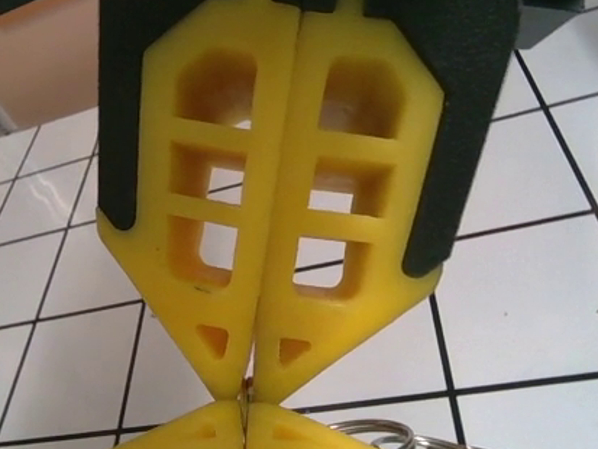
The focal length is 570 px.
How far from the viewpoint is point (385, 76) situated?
0.08 meters

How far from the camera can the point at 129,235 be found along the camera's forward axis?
83 mm

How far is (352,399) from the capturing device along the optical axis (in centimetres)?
31.8

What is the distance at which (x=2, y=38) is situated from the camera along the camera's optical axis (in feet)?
2.17

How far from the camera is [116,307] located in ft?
1.37

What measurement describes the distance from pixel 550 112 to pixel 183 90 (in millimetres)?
388

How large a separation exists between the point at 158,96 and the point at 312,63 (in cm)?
2.1

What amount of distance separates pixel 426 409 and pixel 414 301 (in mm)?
237

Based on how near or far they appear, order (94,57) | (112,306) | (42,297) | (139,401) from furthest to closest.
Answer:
1. (94,57)
2. (42,297)
3. (112,306)
4. (139,401)

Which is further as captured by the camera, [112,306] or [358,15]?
[112,306]

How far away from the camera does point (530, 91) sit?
0.43m

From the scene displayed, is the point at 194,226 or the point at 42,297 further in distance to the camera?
the point at 42,297

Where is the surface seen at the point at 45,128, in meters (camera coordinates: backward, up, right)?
(-0.646, 0.114, -0.298)

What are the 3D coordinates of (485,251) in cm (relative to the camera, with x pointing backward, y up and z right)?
(-35.5, -1.6, 11.1)

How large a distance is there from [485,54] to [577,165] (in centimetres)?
33.8

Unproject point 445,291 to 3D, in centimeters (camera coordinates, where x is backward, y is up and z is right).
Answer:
(-34.6, -3.9, 8.5)

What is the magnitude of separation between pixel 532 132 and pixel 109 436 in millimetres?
344

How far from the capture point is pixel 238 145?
0.08m

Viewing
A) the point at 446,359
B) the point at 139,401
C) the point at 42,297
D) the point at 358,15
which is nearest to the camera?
the point at 358,15

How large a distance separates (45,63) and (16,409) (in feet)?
1.53

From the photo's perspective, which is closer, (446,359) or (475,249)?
(446,359)

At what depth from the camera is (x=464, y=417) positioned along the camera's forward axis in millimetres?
295

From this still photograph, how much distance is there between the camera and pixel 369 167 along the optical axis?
82 millimetres
